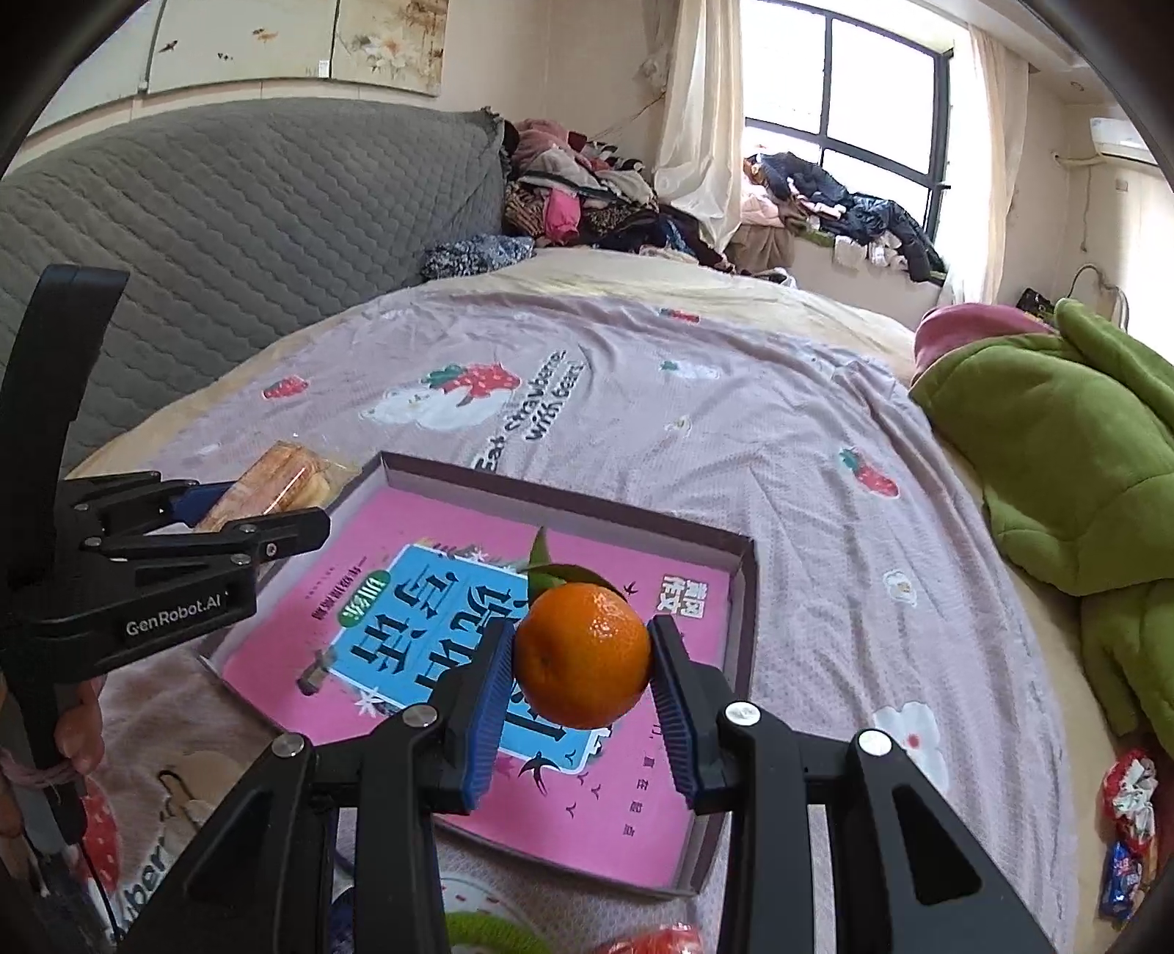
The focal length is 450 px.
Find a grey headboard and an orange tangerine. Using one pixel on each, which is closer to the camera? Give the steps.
Grey headboard: pixel (256, 221), depth ≈ 55.9 cm
Orange tangerine: pixel (582, 654), depth ≈ 10.0 cm
Depths: 10.0 < 55.9
Closer to the camera: orange tangerine
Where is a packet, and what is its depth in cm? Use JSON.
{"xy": [274, 481], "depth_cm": 16.1}
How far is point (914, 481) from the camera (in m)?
0.394
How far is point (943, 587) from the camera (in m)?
0.286
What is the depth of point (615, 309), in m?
0.703
